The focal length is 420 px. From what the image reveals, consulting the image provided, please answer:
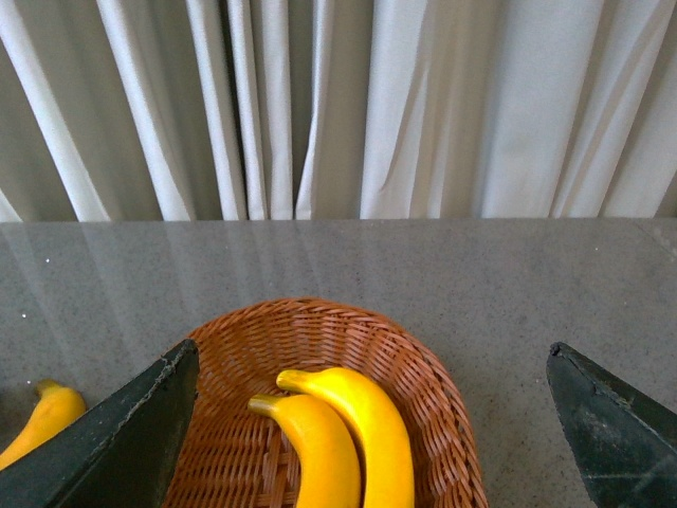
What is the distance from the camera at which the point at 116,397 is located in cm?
7.6

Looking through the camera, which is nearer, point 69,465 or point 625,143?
point 69,465

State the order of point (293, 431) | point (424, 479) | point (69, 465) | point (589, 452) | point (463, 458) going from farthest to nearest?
point (293, 431)
point (424, 479)
point (463, 458)
point (589, 452)
point (69, 465)

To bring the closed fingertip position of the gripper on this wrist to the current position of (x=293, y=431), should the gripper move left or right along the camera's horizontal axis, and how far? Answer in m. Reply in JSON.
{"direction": "left", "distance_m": 0.040}

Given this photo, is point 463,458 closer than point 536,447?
Yes

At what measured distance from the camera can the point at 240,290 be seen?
0.51 meters

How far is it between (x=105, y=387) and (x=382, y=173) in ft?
1.38

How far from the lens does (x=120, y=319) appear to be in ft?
1.55

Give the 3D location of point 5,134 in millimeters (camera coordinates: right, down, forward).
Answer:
(-487, -181, 611)

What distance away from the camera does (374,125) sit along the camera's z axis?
0.56 m

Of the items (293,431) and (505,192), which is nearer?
(293,431)

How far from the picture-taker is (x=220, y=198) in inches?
25.56

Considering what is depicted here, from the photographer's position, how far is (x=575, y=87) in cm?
51.5

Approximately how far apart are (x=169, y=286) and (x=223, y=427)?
24.0cm

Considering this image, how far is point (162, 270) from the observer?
55.4 cm

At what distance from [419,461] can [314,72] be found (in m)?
0.45

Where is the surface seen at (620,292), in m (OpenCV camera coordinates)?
(0.333, 0.040, 0.493)

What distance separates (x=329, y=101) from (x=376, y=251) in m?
0.21

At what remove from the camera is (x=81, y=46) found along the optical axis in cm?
55.7

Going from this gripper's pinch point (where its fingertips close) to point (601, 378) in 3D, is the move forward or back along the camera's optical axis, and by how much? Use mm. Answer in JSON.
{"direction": "back", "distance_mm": 17}

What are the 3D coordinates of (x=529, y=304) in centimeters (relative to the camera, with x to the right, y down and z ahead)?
(21.8, 5.2, 47.9)

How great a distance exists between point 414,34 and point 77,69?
1.477 ft

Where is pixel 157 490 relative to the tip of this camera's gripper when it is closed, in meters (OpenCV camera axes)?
(-0.043, 0.023, -0.019)

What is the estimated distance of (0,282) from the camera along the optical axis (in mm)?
538

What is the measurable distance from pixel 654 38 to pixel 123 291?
69.4 cm

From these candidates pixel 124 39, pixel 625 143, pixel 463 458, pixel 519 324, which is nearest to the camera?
pixel 463 458

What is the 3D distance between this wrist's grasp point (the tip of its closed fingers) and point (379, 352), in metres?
0.26
